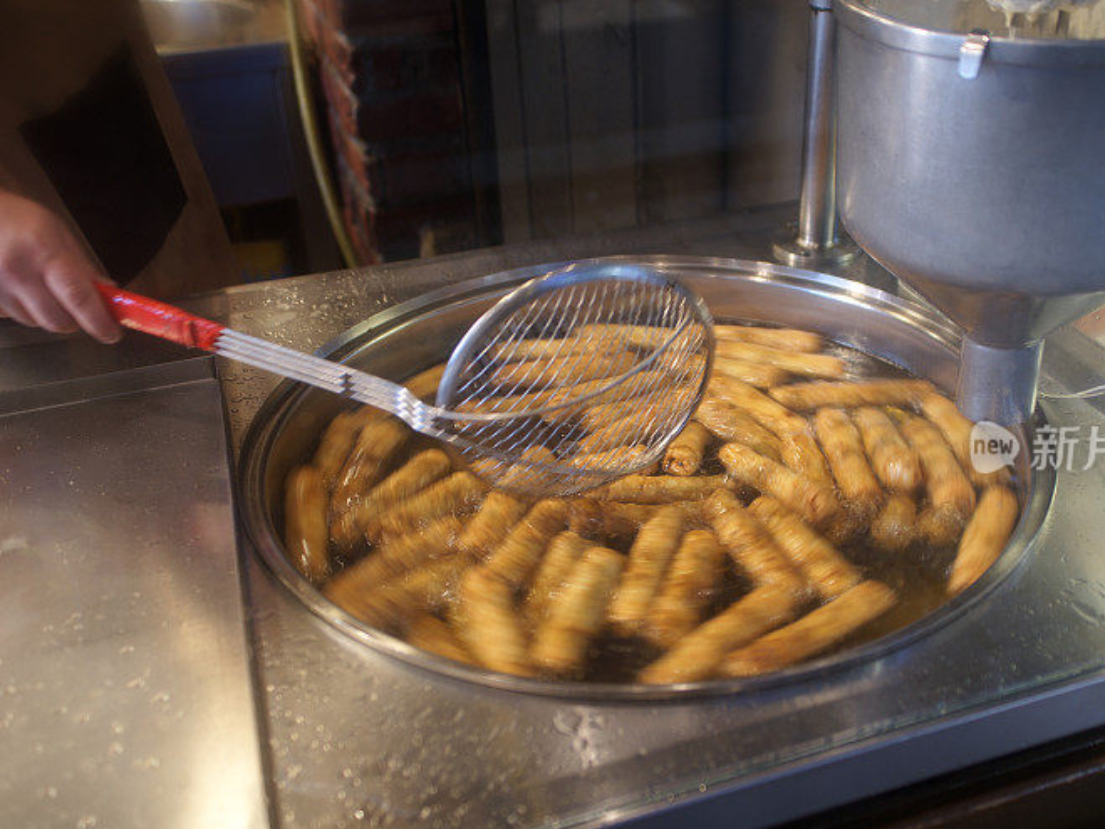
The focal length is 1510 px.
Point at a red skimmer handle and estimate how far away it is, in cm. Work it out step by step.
Position in the image: (160, 318)
Edge pixels: (94, 284), (217, 339)
Apparent size = sqrt((217 - 94)^2 + (339 - 284)^2) = 135 px
Physical size ≈ 9.9 cm
Distance from the camera = focal length * physical size / apparent size = 1510 * 9.9 / 135 = 110.7 cm
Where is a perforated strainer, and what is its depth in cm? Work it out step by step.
Position in the image: (522, 375)
Edge pixels: (114, 314), (703, 380)
Apparent size = sqrt((703 - 114)^2 + (380 - 314)^2) = 593 px
Physical size ≈ 48.3 cm
Distance from the camera = focal length * physical size / apparent size = 1510 * 48.3 / 593 = 123.0 cm
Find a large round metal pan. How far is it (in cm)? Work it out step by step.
Position in the image: (725, 297)
Edge pixels: (242, 458), (1027, 432)
Apparent size = sqrt((1027 - 242)^2 + (458 - 432)^2) = 785 px
Physical size ≈ 68.1 cm
Distance from the camera = focal length * physical size / apparent size = 1510 * 68.1 / 785 = 131.0 cm
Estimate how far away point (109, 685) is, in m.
0.939
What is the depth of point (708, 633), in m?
1.030
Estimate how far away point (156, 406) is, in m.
1.180
